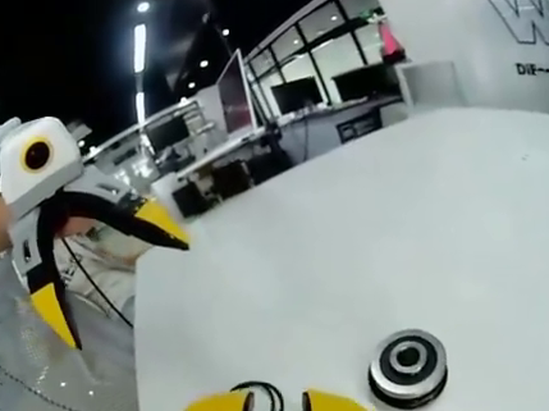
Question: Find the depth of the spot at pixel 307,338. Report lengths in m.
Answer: 0.171

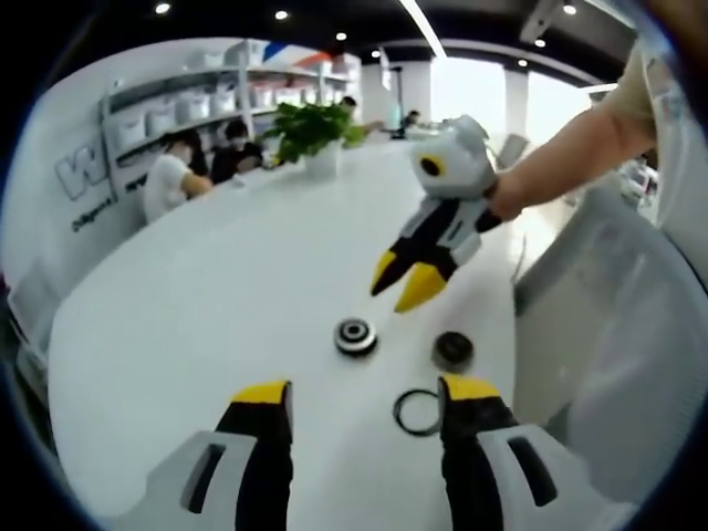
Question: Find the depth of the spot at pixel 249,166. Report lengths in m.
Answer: 1.507

